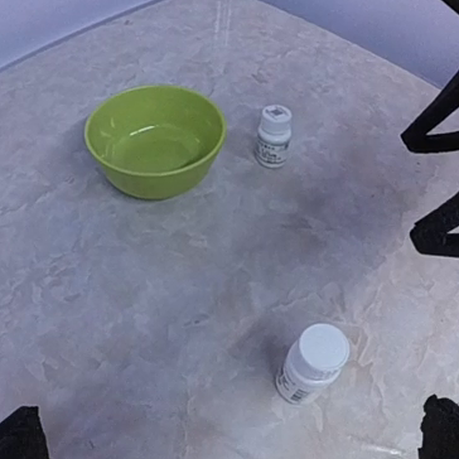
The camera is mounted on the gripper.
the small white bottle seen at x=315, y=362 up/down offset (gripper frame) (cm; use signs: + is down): 8
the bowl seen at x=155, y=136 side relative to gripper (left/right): left
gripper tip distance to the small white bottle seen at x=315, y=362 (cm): 14
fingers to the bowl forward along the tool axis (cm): 32
